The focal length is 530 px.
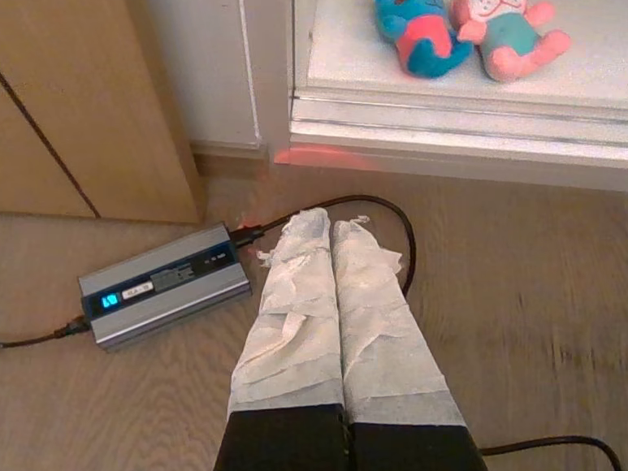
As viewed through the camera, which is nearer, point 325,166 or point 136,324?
point 136,324

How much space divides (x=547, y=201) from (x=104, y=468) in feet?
2.455

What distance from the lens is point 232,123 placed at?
0.770 meters

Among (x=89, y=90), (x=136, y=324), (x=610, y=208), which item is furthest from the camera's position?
(x=610, y=208)

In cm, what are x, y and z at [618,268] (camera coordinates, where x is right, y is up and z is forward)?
(44.2, -4.9, 80.7)

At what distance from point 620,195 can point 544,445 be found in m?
0.416

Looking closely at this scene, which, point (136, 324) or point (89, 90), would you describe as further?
point (136, 324)

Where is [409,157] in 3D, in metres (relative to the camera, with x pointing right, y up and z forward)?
(0.145, 0.121, 0.840)

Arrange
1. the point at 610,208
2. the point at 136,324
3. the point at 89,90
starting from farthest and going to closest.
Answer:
the point at 610,208 → the point at 136,324 → the point at 89,90

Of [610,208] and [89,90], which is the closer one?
[89,90]

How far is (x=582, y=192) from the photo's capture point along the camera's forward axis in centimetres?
86.4

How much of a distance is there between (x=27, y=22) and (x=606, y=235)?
2.659 feet

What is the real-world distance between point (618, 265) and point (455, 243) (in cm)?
23.7

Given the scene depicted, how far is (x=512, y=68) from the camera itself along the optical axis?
0.794 meters

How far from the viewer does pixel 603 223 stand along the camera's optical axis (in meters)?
0.840

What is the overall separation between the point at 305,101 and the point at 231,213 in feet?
0.687

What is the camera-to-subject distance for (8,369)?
0.697 meters

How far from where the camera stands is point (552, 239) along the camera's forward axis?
824 millimetres

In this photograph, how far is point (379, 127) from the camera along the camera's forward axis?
818mm

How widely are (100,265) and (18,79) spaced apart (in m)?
0.324

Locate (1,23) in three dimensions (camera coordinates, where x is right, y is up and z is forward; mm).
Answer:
(-281, 190, 458)

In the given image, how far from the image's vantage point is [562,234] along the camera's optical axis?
32.65 inches

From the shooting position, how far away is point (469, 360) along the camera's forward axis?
0.735 metres
